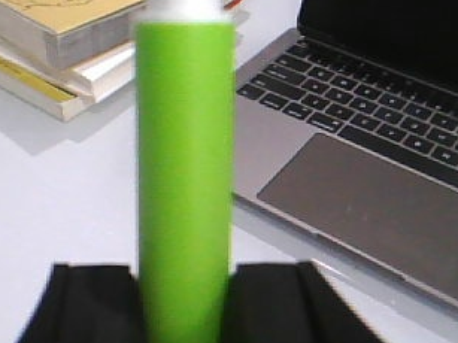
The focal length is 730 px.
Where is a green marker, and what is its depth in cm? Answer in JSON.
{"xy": [184, 30], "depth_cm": 9.6}
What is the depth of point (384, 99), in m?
0.532
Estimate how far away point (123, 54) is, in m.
0.507
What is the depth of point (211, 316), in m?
0.106
